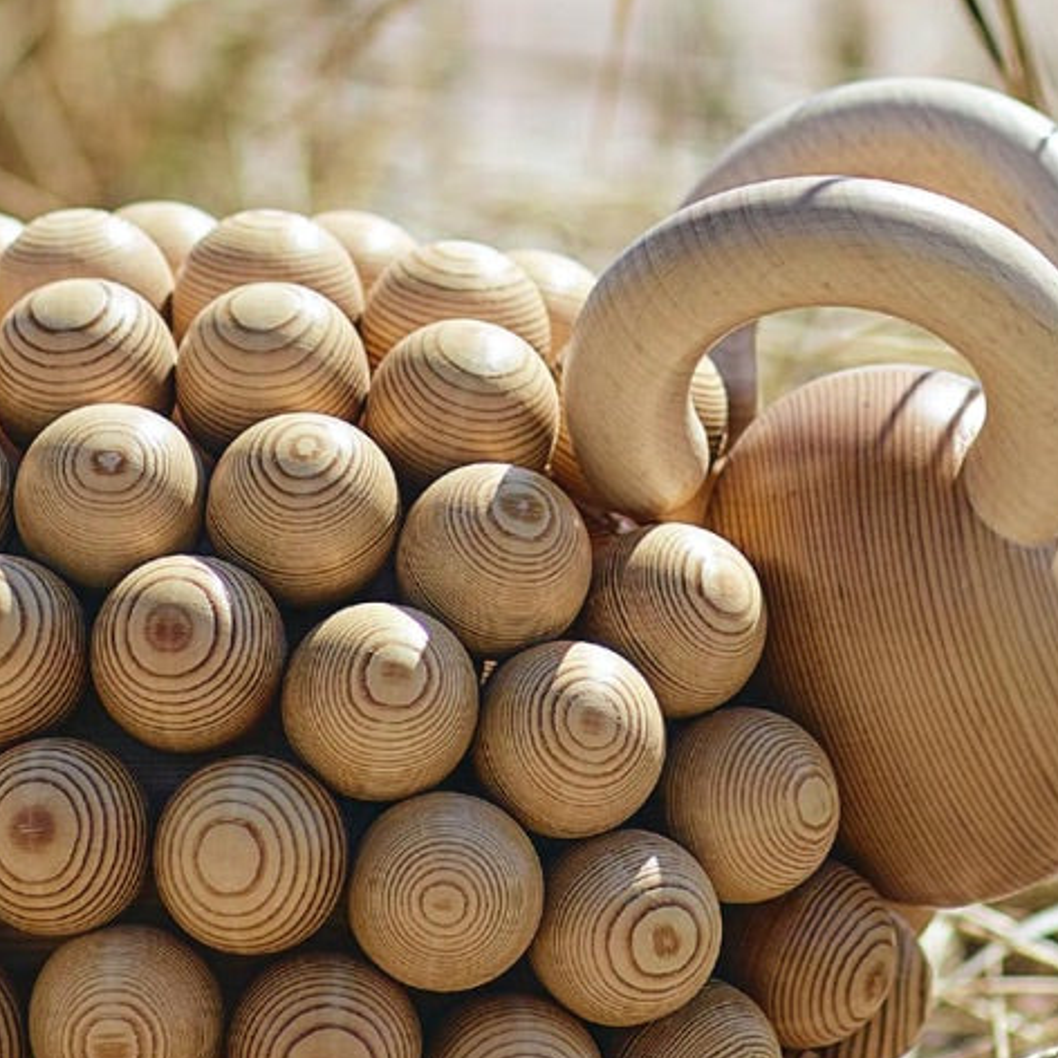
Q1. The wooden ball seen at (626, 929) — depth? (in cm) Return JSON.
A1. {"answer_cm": 94.4}

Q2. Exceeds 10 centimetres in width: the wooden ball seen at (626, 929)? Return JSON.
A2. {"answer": false}

